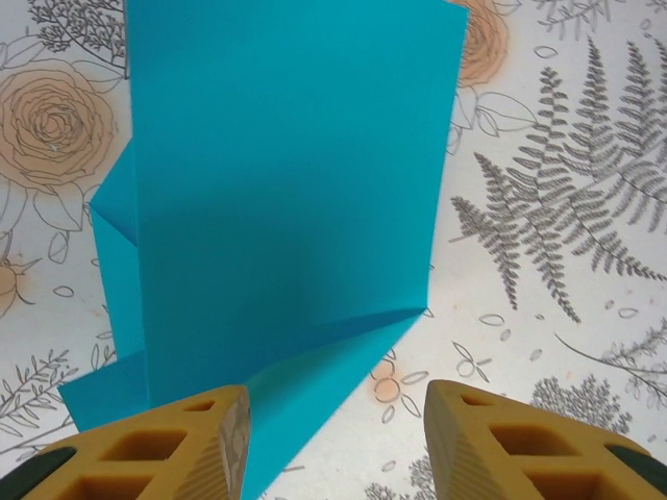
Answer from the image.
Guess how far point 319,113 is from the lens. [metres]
0.135 metres.
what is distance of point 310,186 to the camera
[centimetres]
13.7 centimetres.
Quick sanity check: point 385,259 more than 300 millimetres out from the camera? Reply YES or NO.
NO.
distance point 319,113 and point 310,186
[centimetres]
2.5 centimetres.
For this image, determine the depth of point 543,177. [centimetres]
15.9 centimetres.
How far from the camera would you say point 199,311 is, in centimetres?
13.0 centimetres.
